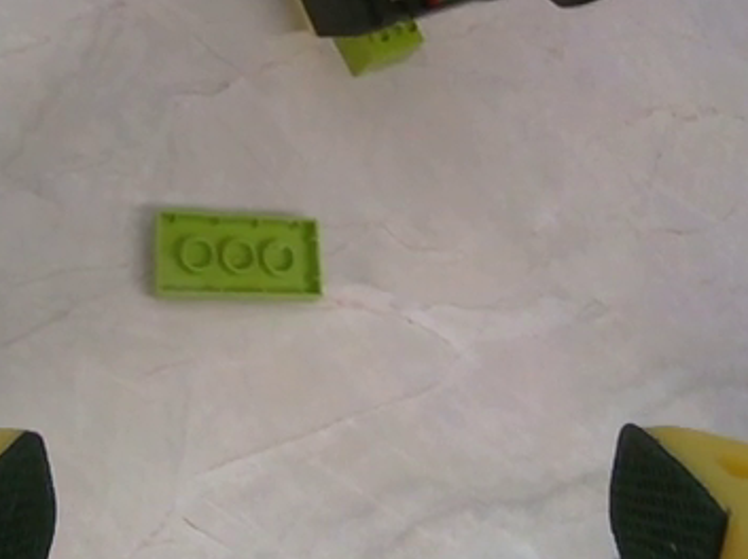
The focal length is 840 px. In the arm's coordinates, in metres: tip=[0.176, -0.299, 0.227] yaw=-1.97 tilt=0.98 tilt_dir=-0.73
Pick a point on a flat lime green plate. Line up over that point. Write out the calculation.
Flat lime green plate: pixel (236, 255)
Spot straight below the gripper: (47, 533)
Offset right in the picture ≈ 0.055 m
Offset up in the picture ≈ 0.097 m
Picture right, in the arm's axes = (cos(yaw), sin(yaw)) = (cos(-1.97), sin(-1.97)) = (-0.389, -0.921)
Picture up, in the arm's axes = (-sin(yaw), cos(yaw)) = (0.921, -0.389)
Move = offset right · picture right + offset up · picture up = 0.055 · (-0.389, -0.921) + 0.097 · (0.921, -0.389) = (0.068, -0.088) m
Target = tip + move = (0.176, -0.299) + (0.068, -0.088) = (0.244, -0.387) m
Distance to move = √(0.068² + (-0.088)²) = 0.111 m
Already lined up (within 0.02 m)? 0.111 ≥ 0.02, so no
